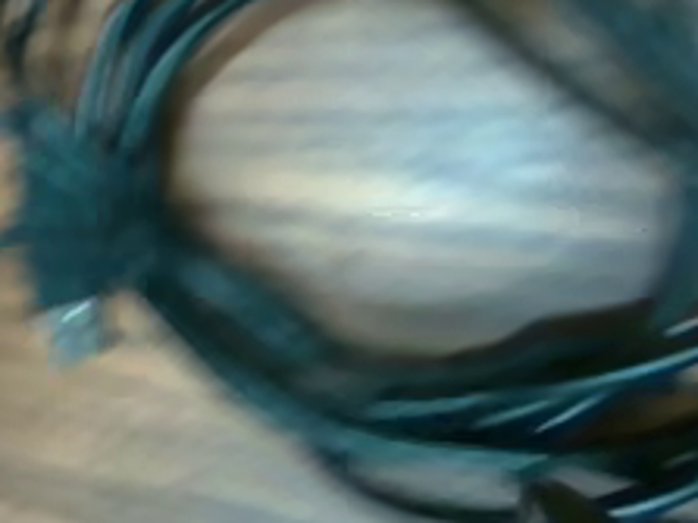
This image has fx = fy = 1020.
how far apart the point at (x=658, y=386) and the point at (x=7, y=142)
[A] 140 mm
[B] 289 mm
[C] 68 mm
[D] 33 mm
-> A
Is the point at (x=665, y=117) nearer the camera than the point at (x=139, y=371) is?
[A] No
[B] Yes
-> B
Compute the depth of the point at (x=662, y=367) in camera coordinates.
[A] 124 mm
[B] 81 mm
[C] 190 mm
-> C
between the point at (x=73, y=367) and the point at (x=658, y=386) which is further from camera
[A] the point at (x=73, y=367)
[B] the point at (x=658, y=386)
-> A
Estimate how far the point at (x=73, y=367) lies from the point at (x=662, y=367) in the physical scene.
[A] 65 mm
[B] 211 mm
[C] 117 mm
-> C
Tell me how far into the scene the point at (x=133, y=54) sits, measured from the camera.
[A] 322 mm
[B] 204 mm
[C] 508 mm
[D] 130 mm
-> B
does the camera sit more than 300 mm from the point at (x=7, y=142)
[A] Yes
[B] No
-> B
